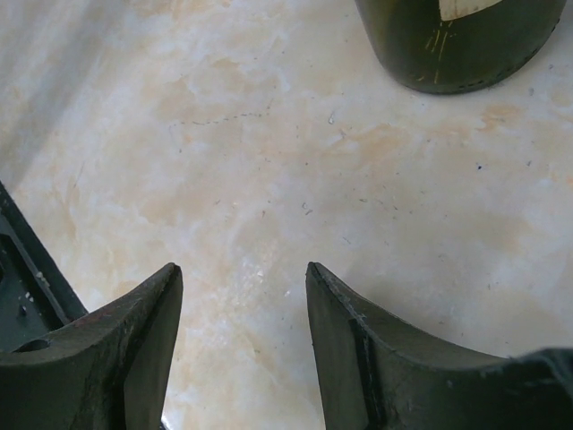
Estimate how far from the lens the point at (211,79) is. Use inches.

9.5

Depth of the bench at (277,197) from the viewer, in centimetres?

20.1

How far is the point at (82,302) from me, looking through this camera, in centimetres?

24.2

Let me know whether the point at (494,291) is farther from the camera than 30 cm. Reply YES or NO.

NO

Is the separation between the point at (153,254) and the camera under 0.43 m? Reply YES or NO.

YES

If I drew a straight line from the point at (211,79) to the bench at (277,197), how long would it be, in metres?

0.098

